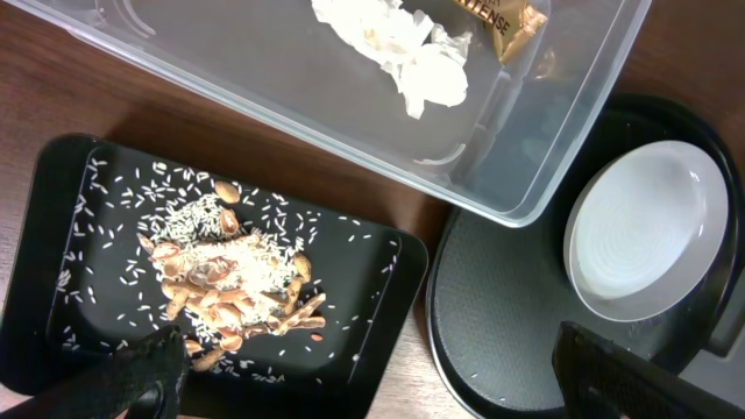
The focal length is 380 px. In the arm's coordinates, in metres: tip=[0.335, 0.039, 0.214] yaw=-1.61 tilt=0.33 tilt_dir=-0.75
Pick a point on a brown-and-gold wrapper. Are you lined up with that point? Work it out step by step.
Brown-and-gold wrapper: at (513, 19)
Going straight down, the gripper lands at: (312, 194)
Gap right in the image ≈ 0.149 m
Gap up in the image ≈ 0.135 m
Image right, in the arm's axes = (cos(yaw), sin(yaw)) = (cos(-1.61), sin(-1.61)) = (-0.039, -0.999)
Image up, in the arm's axes = (-sin(yaw), cos(yaw)) = (0.999, -0.039)
Move = gap right × image right + gap up × image up = 0.149 × (-0.039, -0.999) + 0.135 × (0.999, -0.039) = (0.129, -0.154) m
New position = tip + move = (0.335, 0.039) + (0.129, -0.154) = (0.464, -0.115) m
Distance to move = √(0.129² + (-0.154)²) = 0.201 m
Lined up (within 0.02 m)? 0.201 ≥ 0.02, so no
